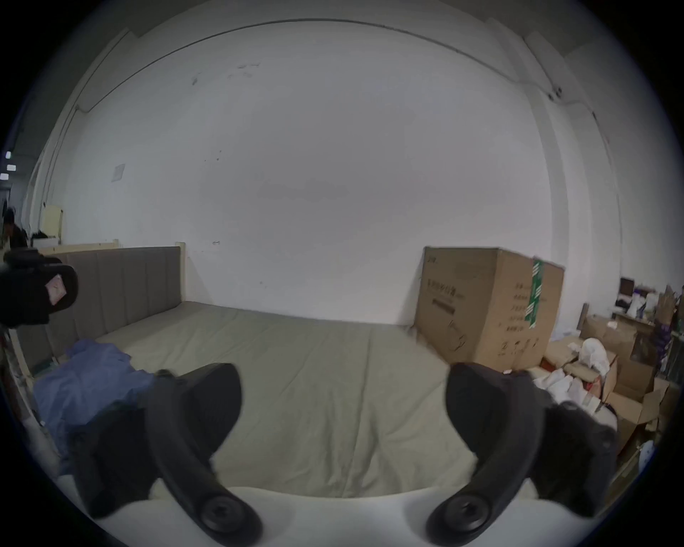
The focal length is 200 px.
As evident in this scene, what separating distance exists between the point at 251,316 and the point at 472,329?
1065mm

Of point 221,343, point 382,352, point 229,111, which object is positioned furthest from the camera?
point 229,111

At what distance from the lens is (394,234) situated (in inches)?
44.03

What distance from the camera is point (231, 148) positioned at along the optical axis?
1006mm

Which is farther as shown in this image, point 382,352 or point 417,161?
point 417,161

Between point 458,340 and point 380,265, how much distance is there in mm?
593

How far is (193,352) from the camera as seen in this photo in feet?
1.87

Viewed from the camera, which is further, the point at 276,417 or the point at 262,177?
the point at 262,177

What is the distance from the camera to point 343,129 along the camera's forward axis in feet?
3.37

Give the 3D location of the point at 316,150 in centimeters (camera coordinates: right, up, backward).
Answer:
(-15.0, 72.2, -103.9)

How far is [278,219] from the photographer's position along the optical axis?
108.1 cm

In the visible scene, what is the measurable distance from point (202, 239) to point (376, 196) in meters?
1.09

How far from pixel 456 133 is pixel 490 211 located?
0.59 m

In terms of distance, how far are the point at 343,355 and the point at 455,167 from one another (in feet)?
4.20

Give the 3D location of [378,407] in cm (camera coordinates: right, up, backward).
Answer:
(9.9, -36.0, -46.2)

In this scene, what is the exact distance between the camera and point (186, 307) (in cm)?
95.9

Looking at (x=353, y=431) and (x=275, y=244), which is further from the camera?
(x=275, y=244)

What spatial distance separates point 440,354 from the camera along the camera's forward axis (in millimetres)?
813

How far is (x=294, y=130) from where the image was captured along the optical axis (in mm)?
1014

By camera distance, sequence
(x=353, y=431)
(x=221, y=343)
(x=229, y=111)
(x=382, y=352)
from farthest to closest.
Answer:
1. (x=229, y=111)
2. (x=382, y=352)
3. (x=221, y=343)
4. (x=353, y=431)

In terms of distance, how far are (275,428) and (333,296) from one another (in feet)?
2.72

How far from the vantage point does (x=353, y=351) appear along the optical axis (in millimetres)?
790

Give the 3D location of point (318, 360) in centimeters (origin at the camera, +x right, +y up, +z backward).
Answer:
(-8.4, -31.6, -68.9)
